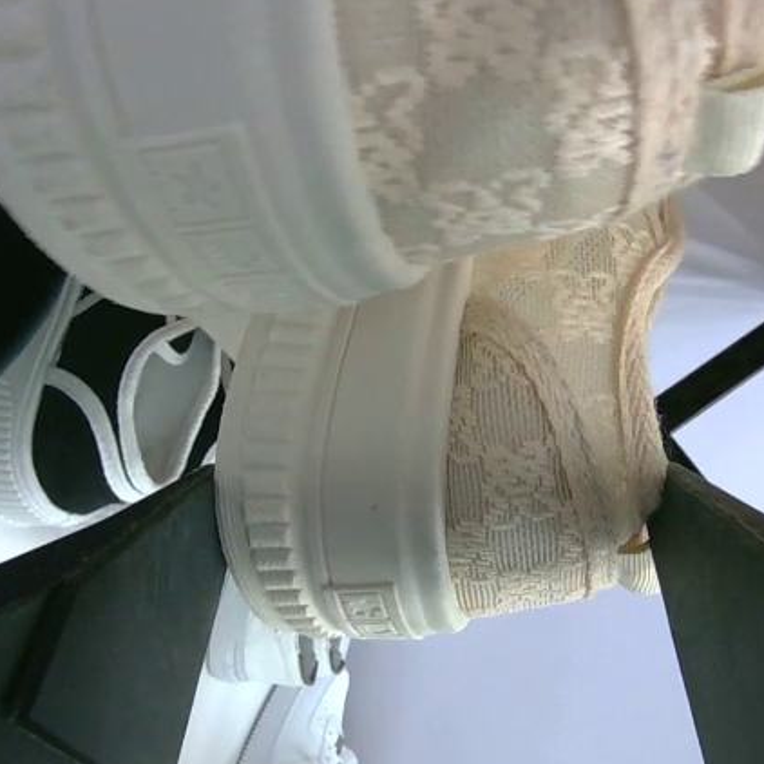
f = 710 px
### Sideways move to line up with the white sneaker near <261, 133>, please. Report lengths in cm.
Roughly 1.8 cm left.

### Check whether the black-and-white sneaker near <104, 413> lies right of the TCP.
no

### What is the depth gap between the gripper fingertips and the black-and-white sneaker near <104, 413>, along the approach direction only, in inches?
Approximately 4.0 in.

